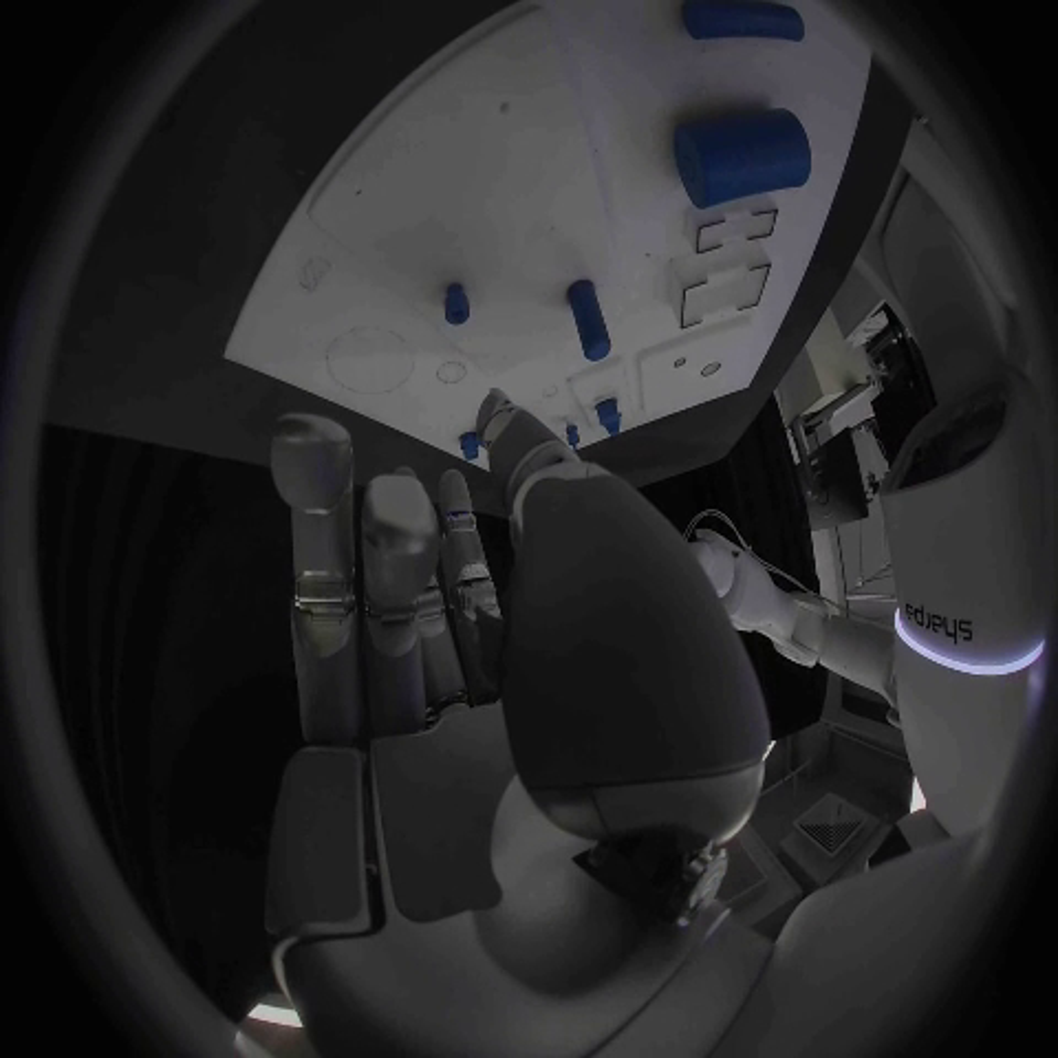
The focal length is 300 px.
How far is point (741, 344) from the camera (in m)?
0.22
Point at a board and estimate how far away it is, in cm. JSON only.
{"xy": [554, 201], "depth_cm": 9.9}
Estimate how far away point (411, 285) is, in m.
0.12
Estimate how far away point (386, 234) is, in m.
0.09
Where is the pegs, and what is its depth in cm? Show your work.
Location: (585, 316)
Opposite edges: (576, 280), (601, 360)
Span in pixels = √((601 − 576)² + (360 − 280)²) = 84 px
Physical span ≈ 4.1 cm
Depth = focal length × physical span / span in pixels = 300 × 4.1 / 84 = 14.6 cm
